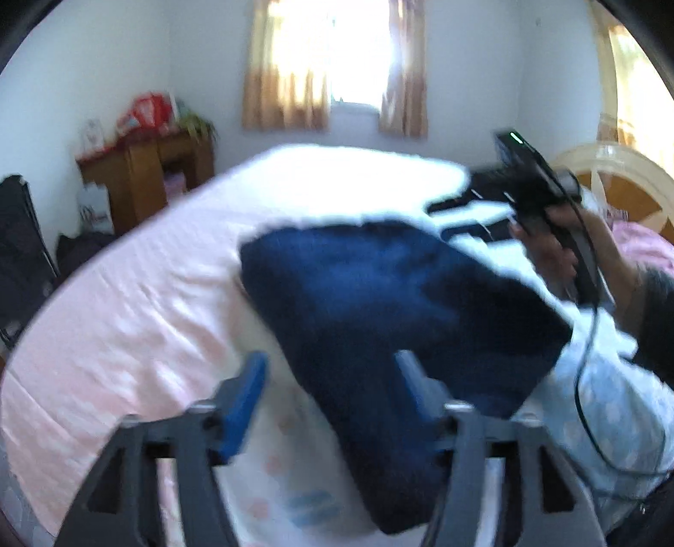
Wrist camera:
**Does the gap between the lens and point (451, 123) exceed 300 centimetres?**
No

**I'd like the distance from the camera to point (321, 126). Use a full sentence.**
The range from the camera to point (321, 126) is 190.2 centimetres.

**In this picture, how far from the camera is point (459, 368)? Use a full sentence.**
In camera coordinates, point (459, 368) has a depth of 14.9 centimetres.

**From the camera, how far is point (274, 505)? Use a full sentence.**
The camera is separated from point (274, 505) by 9.6 centimetres.

